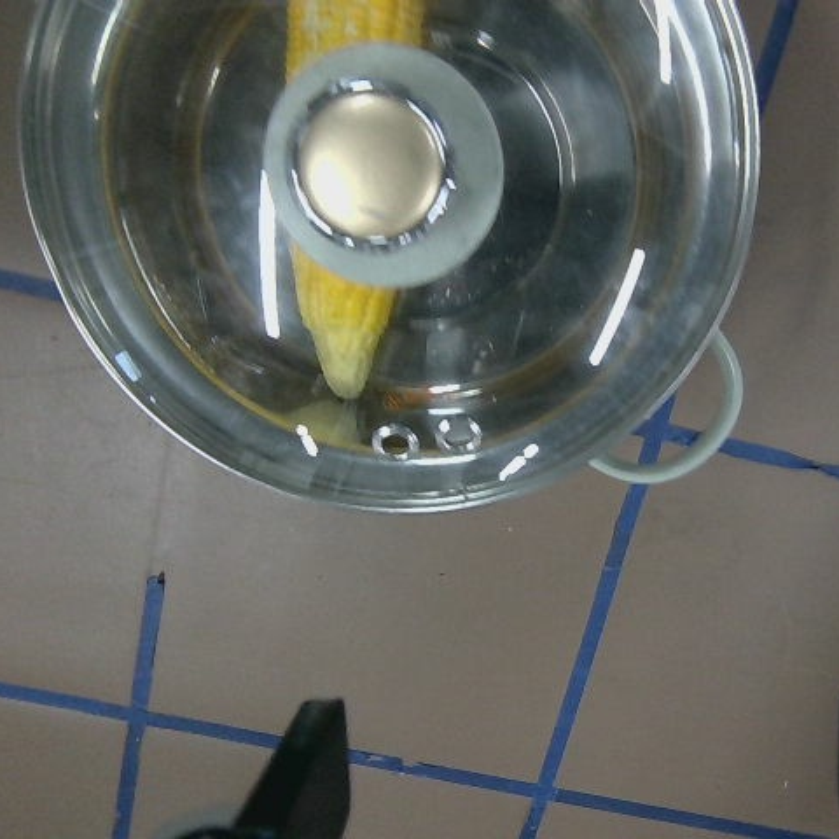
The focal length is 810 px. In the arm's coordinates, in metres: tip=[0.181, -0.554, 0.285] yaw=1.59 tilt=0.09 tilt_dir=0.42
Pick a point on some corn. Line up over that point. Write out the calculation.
Corn: pixel (348, 317)
Going straight down, the gripper lands at: (543, 483)
Offset right in the picture ≈ -0.074 m
Offset up in the picture ≈ 0.068 m
Picture right, in the arm's axes = (cos(yaw), sin(yaw)) = (cos(1.59), sin(1.59)) = (-0.019, 1.000)
Picture up, in the arm's axes = (-sin(yaw), cos(yaw)) = (-1.000, -0.019)
Move = offset right × picture right + offset up × picture up = -0.074 × (-0.019, 1.000) + 0.068 × (-1.000, -0.019) = (-0.067, -0.075) m
Target = tip + move = (0.181, -0.554) + (-0.067, -0.075) = (0.114, -0.629) m
Length of the move = √((-0.067)² + (-0.075)²) = 0.101 m
Lined up to begin with (within 0.02 m)? 0.101 ≥ 0.02, so no
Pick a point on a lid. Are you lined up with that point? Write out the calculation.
Lid: pixel (542, 229)
Going straight down, the gripper lands at: (543, 483)
Offset right in the picture ≈ 0.006 m
Offset up in the picture ≈ 0.102 m
Picture right, in the arm's axes = (cos(yaw), sin(yaw)) = (cos(1.59), sin(1.59)) = (-0.019, 1.000)
Picture up, in the arm's axes = (-sin(yaw), cos(yaw)) = (-1.000, -0.019)
Move = offset right × picture right + offset up × picture up = 0.006 × (-0.019, 1.000) + 0.102 × (-1.000, -0.019) = (-0.102, 0.004) m
Target = tip + move = (0.181, -0.554) + (-0.102, 0.004) = (0.079, -0.550) m
Length of the move = √((-0.102)² + 0.004²) = 0.102 m
Lined up (within 0.02 m)? 0.102 ≥ 0.02, so no
